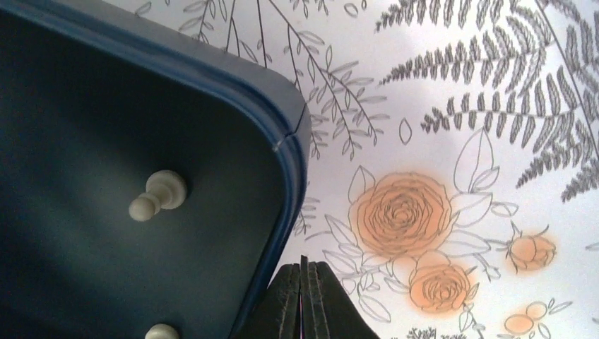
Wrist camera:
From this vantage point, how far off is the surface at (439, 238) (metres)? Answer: The surface at (439, 238) sits about 0.126 metres away.
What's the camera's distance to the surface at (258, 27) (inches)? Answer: It's 4.1 inches away.
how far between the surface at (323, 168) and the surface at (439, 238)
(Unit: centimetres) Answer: roughly 5.8 centimetres
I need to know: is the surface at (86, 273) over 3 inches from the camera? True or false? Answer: True.
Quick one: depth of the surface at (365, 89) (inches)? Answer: I'd say 4.3 inches.
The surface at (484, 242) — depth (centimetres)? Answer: I'd say 12.6 centimetres.
